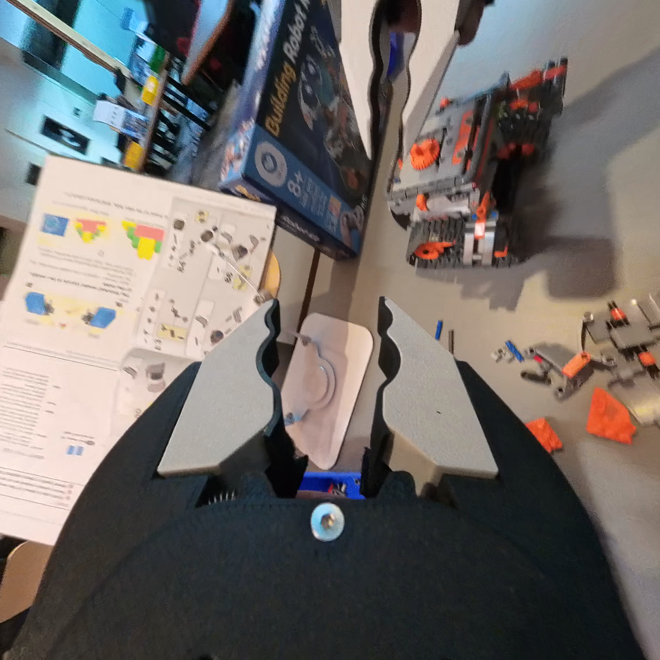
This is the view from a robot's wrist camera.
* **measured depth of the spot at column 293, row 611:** 1.6 in.
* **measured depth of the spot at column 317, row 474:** 14.0 in.
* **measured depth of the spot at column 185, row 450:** 2.6 in.
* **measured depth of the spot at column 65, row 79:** 195.8 in.
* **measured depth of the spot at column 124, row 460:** 2.5 in.
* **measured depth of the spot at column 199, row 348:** 12.5 in.
